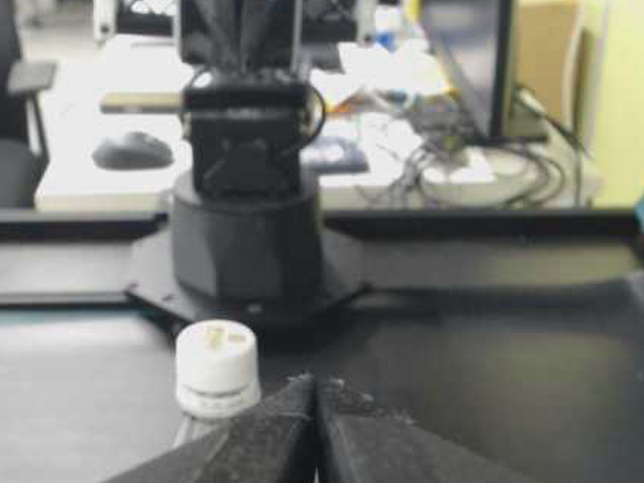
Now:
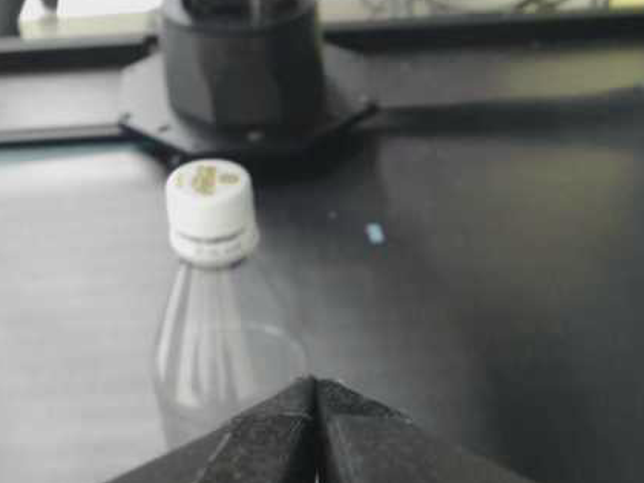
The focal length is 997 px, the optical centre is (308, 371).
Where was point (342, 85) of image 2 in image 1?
[339, 265]
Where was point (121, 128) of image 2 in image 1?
[127, 295]
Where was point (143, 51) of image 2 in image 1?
[153, 227]
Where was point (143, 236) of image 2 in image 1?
[142, 398]
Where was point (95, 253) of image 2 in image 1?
[94, 411]
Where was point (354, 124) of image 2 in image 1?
[350, 302]
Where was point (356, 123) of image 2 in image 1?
[351, 301]
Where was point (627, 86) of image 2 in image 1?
[609, 279]
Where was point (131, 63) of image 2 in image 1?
[140, 237]
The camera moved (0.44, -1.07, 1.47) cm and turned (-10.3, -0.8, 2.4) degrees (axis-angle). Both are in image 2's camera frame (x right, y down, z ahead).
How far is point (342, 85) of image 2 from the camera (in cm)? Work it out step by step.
Same point in image 1: (339, 265)
Lens distortion: small
Corrected for the turn = (339, 265) rotated by (10.3, 0.8, -2.4) degrees = (346, 77)
Parallax in y = 77 − 85 = -8 px, too small to triangulate
Depth ≈ 82.4 cm
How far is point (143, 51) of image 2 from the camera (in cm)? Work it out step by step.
Same point in image 1: (153, 227)
Lens distortion: small
Corrected for the turn = (153, 227) rotated by (10.3, 0.8, -2.4) degrees = (151, 44)
Parallax in x = 151 − 143 = 8 px, too small to triangulate
Depth ≈ 93.5 cm
